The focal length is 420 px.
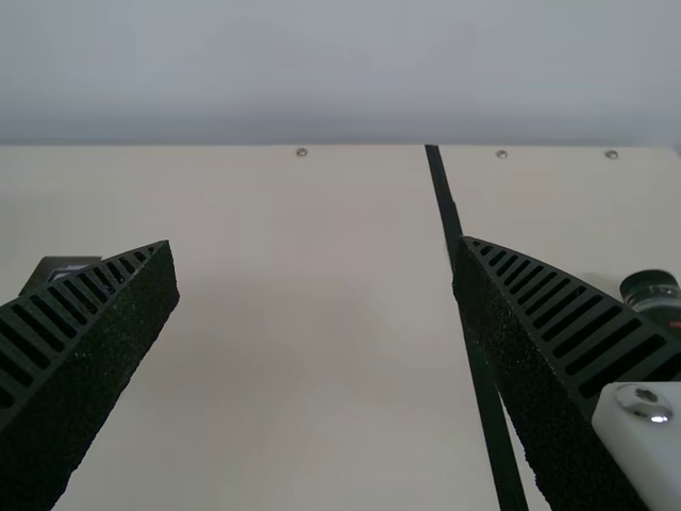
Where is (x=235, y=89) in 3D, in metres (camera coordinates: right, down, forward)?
(-0.139, -0.217, 0.547)

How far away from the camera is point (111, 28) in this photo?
0.490 meters

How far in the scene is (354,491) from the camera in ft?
0.924

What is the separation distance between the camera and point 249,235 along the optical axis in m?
0.440

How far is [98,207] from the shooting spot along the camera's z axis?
0.472 metres

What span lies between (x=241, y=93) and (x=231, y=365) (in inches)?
14.57

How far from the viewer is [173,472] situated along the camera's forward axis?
0.950 ft

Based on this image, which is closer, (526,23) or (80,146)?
(526,23)

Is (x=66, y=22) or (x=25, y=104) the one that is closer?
(x=66, y=22)

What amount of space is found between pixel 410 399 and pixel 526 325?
26.3 centimetres

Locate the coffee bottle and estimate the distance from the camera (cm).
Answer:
(650, 291), 34.9 cm

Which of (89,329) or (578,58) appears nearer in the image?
(89,329)

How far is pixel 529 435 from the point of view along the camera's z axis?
8.0 centimetres

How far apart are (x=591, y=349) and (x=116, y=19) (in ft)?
1.936

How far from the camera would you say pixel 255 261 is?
16.44 inches

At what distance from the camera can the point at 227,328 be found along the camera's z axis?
0.366 metres

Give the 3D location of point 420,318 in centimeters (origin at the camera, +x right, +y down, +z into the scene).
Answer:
(7.1, 5.7, 37.3)

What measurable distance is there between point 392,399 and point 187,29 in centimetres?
47.1
